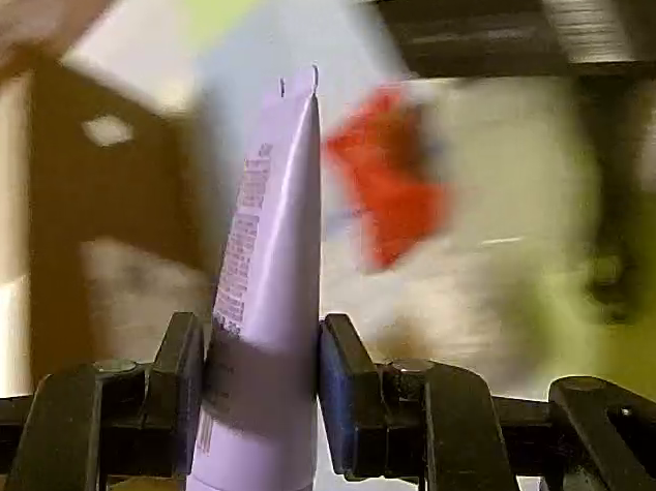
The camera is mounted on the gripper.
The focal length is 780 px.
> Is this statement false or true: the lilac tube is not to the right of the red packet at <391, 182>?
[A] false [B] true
[B]
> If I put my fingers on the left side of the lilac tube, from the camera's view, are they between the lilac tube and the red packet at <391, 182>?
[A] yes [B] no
[B]
